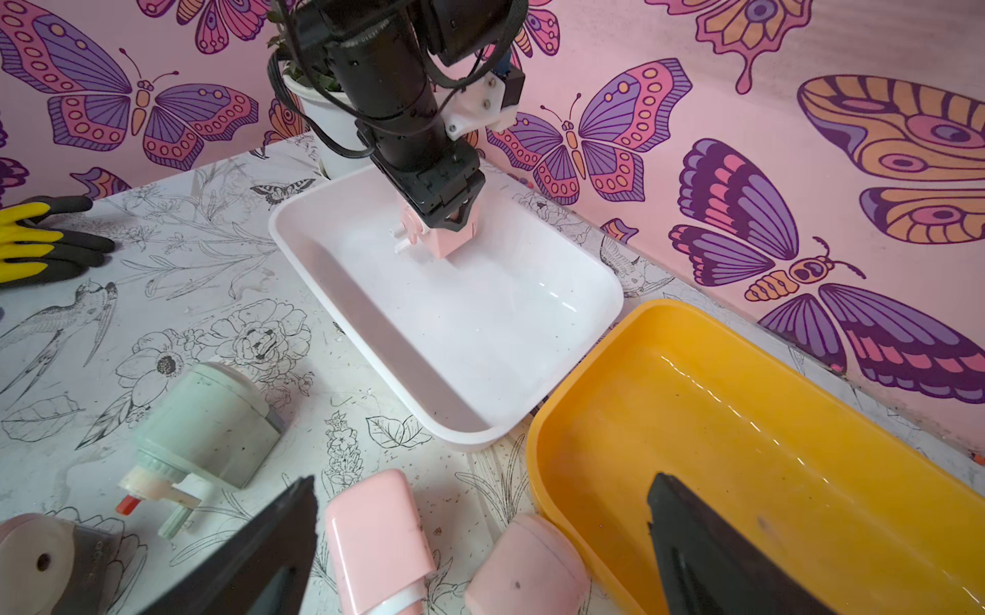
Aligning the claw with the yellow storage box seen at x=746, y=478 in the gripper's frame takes 9.4 in right and 7.4 in down.
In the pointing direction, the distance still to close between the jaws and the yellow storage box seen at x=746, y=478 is 6.1 in.
